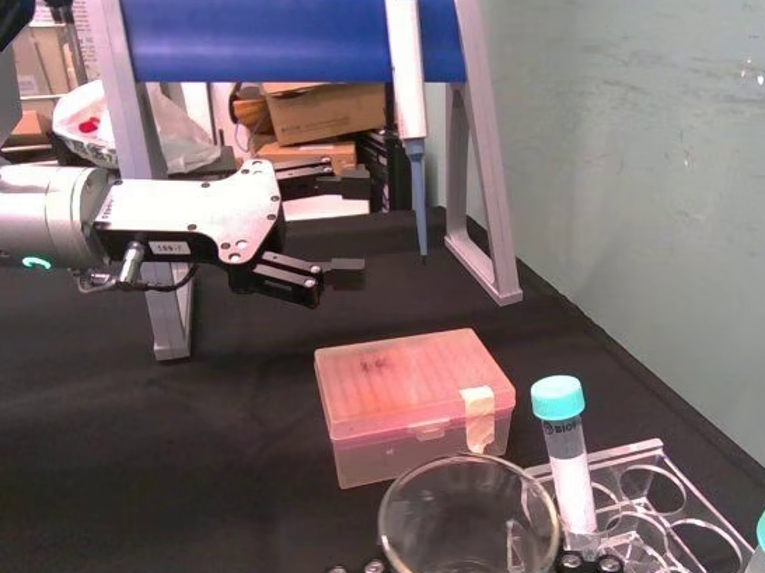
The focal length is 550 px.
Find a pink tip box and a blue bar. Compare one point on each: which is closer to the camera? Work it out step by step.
Pink tip box: pixel (409, 401), depth ≈ 33.8 cm
Blue bar: pixel (188, 38), depth ≈ 40.2 cm
Comparison: 33.8 < 40.2
Answer: pink tip box
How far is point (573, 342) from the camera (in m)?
0.49
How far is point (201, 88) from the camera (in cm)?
231.9
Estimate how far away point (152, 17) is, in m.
0.39
